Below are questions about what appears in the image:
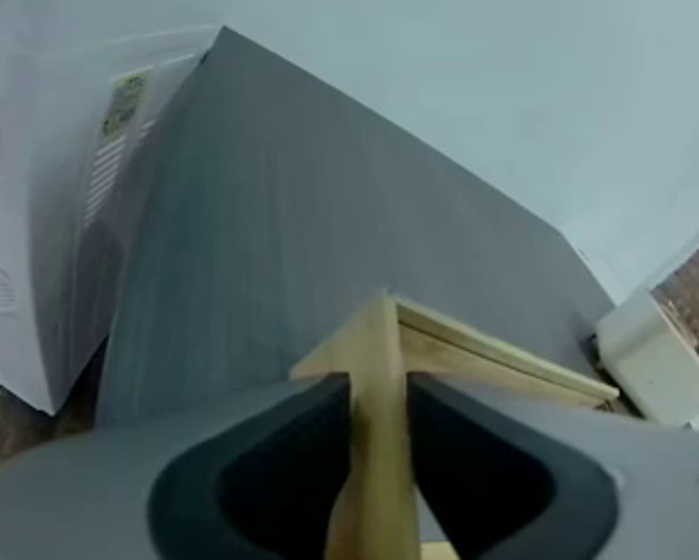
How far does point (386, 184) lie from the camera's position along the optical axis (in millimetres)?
413

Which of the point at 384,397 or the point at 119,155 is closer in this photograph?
the point at 384,397

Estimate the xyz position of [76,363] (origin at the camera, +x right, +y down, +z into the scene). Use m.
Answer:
(-0.572, 0.196, 0.637)

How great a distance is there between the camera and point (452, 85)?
56.0cm

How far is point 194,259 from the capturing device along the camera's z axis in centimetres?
18.5

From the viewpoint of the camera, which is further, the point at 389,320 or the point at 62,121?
the point at 62,121

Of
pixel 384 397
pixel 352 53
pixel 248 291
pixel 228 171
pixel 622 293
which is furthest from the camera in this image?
pixel 622 293

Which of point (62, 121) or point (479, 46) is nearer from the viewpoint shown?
point (62, 121)

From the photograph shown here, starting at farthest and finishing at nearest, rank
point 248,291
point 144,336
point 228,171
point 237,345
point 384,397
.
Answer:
1. point 228,171
2. point 248,291
3. point 237,345
4. point 144,336
5. point 384,397

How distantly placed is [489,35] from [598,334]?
0.55 meters

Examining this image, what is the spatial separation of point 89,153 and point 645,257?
6.132ft

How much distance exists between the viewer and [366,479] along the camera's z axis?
0.10 meters

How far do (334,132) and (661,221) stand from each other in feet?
5.32

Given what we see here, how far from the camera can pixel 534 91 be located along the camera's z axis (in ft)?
1.96

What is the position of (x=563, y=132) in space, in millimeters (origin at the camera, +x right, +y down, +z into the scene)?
(529, -349, 701)

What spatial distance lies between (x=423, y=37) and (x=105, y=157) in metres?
0.51

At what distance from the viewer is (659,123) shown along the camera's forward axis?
2.381ft

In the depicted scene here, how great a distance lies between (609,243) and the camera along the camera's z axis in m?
1.20

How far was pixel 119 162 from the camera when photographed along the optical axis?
1.138ft

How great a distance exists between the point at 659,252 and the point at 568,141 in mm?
998

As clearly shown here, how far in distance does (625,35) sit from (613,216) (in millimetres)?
729

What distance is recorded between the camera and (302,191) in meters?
0.29

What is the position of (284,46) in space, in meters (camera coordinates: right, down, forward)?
(-0.108, -0.360, 0.457)
